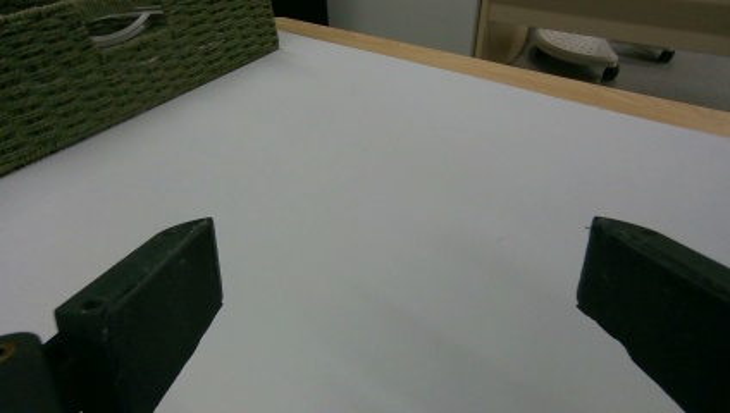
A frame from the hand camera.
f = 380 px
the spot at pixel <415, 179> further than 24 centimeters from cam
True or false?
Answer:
True.
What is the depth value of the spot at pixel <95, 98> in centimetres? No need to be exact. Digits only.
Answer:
39
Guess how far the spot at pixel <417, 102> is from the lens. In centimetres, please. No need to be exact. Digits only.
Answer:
41
